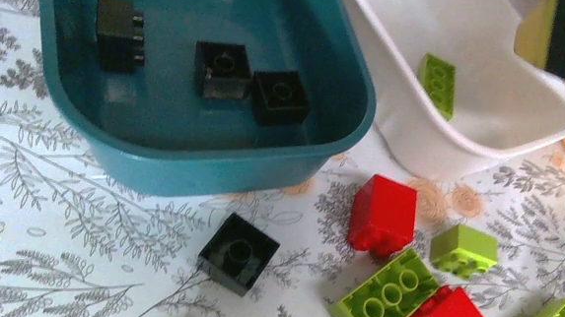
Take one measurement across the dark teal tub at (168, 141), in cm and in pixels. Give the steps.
Physical size ~ 16.0 cm
Edges: (47, 84), (371, 84)
Size in pixels = 371 - 47 = 324 px
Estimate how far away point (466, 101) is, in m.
0.359
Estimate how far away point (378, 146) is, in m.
0.299
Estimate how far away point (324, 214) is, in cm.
25.7
